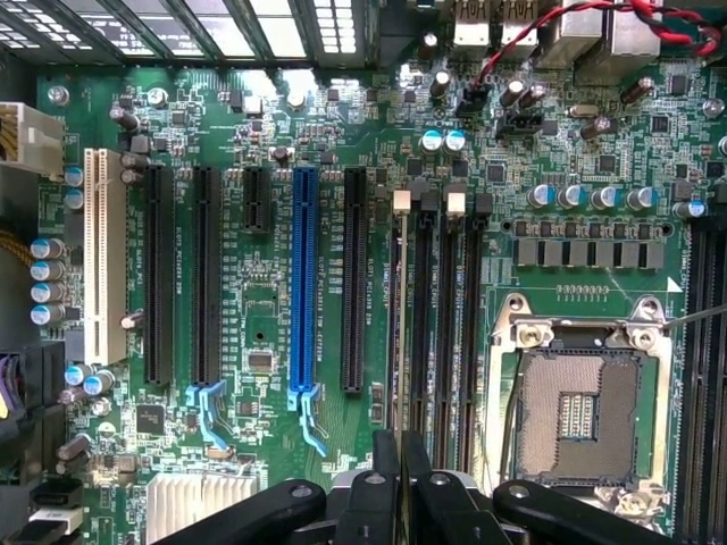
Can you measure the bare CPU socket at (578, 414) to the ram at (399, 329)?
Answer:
~8.5 centimeters
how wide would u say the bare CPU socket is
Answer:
The bare CPU socket: about 4.9 centimeters.
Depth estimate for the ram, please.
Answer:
18.5 centimeters or so.
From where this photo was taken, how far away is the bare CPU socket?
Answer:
The camera is 18.8 centimeters from the bare CPU socket.
